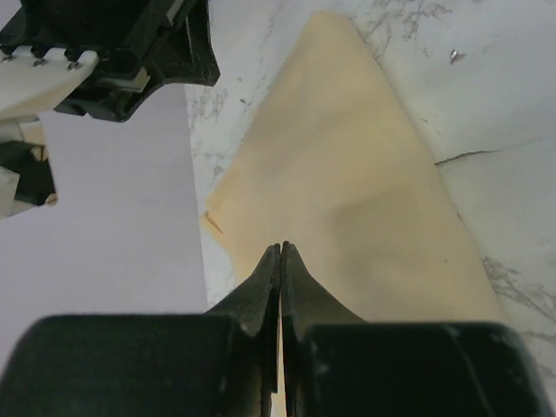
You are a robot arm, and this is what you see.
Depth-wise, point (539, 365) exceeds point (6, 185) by 28 mm.
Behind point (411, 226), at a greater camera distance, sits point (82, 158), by 250 mm.
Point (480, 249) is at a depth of 178 mm.
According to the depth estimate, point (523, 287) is 162 mm from the camera.
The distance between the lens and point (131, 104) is 171 mm.
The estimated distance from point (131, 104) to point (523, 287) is 205 mm.
